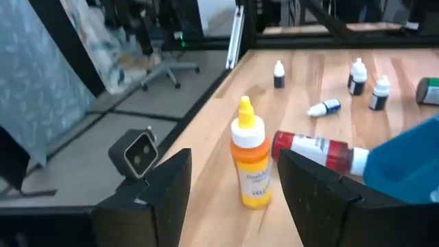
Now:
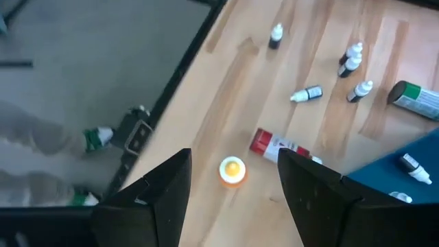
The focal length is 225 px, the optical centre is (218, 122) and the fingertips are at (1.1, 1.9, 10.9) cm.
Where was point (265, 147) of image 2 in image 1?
[289, 145]
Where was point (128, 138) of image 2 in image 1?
[126, 146]
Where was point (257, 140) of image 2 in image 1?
[277, 141]
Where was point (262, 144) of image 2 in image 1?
[284, 143]
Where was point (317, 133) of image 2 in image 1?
[350, 138]
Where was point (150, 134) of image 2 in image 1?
[157, 159]
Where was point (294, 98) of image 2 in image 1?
[311, 112]
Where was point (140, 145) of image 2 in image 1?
[143, 164]
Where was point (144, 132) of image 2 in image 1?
[148, 150]
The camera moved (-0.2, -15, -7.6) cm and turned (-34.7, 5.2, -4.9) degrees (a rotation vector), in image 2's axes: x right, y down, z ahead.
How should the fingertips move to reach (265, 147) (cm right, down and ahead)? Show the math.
Same point in image 1: (289, 145)
Lens distortion: small
Corrected for the turn = (289, 145) rotated by (34.7, -5.2, 4.9) degrees = (278, 6)
Disparity in y = 6 - 147 = -141 px
Pixels from centre = 6 - 122 = -116 px
Depth = (focal length * move down - pixels from centre * move ahead) / disparity = (225 * (-15) - (-116) * (-7.6)) / (-141) = (-3375 - 881.6) / (-141) = -4256.6 / (-141) = 30.2 cm
Right of the camera = (x - centre x) * depth / focal length = (265 - 218) * 30.2 / 225 = 6.3 cm
Down from the camera = (y - centre y) * depth / focal length = (147 - 122) * 30.2 / 225 = 3.4 cm
Offset = (right, down, depth) - fingertips = (6.3, 3.4, 30.2) - (1.1, 1.9, 10.9) = (5.2, 1.5, 19.3) cm
If I closed now, would that point be between the fingertips? no
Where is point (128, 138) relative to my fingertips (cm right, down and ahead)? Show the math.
Same point in image 1: (126, 146)
Lens distortion: small
Corrected for the turn = (126, 146) rotated by (34.7, -5.2, 4.9) degrees = (89, -15)
Disparity in y = -15 - 138 = -153 px
Pixels from centre = -15 - 122 = -137 px
Depth = (focal length * move down - pixels from centre * move ahead) / disparity = (225 * (-15) - (-137) * (-7.6)) / (-153) = (-3375 - 1041.2) / (-153) = -4416.2 / (-153) = 28.9 cm
Right of the camera = (x - centre x) * depth / focal length = (128 - 218) * 28.9 / 225 = -11.6 cm
Down from the camera = (y - centre y) * depth / focal length = (138 - 122) * 28.9 / 225 = 2.1 cm
Offset = (right, down, depth) - fingertips = (-11.6, 2.1, 28.9) - (1.1, 1.9, 10.9) = (-12.7, 0.2, 18.0) cm
If I closed now, would that point be between the fingertips? no
